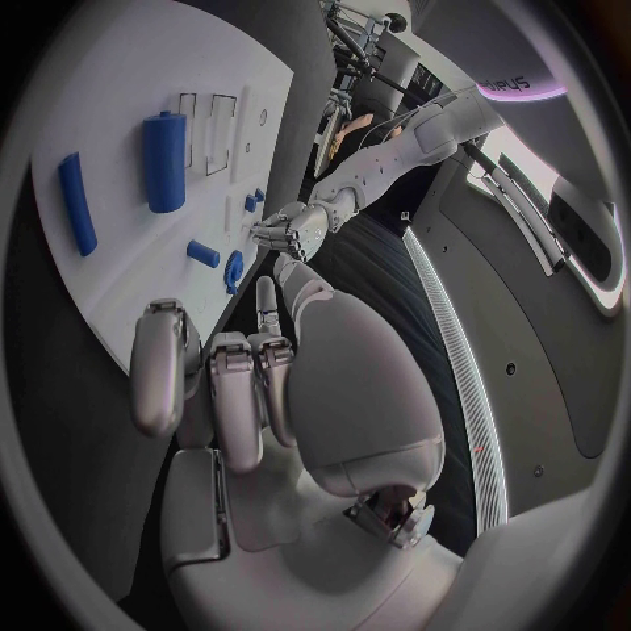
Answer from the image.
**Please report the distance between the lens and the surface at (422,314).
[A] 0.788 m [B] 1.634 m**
B

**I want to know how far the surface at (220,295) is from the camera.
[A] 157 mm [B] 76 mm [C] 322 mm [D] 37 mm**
C

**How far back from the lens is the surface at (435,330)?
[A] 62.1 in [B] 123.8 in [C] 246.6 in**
A

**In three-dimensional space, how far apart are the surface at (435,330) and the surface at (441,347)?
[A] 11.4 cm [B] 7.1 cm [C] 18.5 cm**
C

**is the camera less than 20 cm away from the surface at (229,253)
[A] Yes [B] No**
B

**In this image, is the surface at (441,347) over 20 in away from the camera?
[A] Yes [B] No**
A

